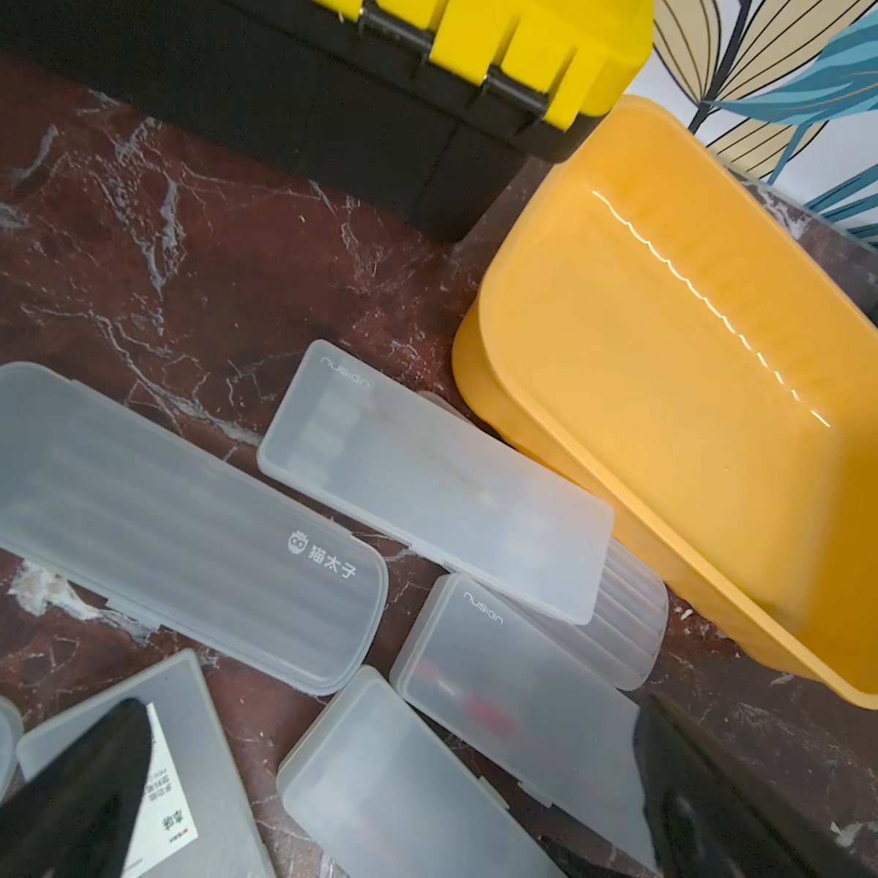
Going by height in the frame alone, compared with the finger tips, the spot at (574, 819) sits lower.
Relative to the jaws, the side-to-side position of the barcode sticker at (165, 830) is 9 cm to the left.
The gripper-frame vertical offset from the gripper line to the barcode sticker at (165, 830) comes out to 14 cm down.
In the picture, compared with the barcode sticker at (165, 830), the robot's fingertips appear higher.
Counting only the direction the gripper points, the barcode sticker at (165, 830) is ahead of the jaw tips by 5 cm.
